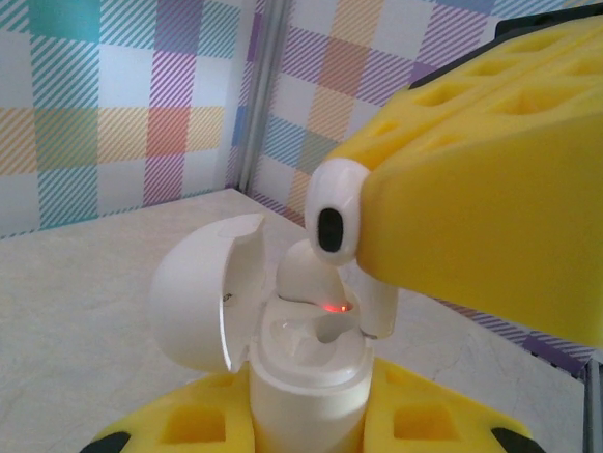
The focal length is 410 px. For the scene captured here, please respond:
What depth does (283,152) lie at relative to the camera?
34.54 inches

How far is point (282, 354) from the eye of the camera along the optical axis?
0.071 m

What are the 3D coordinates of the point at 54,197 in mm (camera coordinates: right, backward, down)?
(-363, -596, -42)

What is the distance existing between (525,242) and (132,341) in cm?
45.7

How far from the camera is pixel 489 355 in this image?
1.884ft

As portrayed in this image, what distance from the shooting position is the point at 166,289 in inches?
2.90

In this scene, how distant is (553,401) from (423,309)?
206 mm

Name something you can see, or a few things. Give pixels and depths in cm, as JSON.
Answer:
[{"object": "white earbud", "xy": [332, 216], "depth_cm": 5.7}, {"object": "white charging case", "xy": [306, 387], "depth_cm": 6.7}]

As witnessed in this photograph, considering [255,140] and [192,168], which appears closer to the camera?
[192,168]

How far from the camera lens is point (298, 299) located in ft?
0.277

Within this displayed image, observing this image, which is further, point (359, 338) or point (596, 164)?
point (359, 338)

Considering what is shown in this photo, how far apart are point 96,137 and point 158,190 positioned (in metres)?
0.162

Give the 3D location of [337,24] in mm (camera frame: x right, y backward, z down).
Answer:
(65, -743, -369)

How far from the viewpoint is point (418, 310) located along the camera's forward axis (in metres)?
0.632

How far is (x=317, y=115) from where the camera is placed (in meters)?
0.811

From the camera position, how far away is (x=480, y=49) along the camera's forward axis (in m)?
0.089

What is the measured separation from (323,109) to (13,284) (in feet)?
1.913

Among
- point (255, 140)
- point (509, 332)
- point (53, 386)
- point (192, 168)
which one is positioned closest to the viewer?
point (53, 386)
